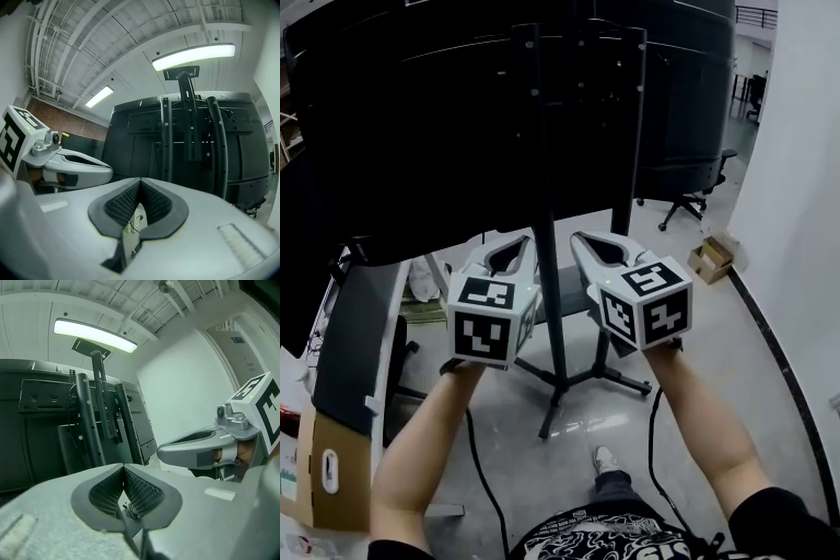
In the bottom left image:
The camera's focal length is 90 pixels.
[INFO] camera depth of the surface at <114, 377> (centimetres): 68.7
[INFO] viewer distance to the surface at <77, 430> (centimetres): 30.1
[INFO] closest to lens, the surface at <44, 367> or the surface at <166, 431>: surface at <44, 367>
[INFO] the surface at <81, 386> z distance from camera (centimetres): 27.3
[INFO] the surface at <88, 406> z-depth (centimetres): 27.3
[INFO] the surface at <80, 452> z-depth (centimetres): 28.8
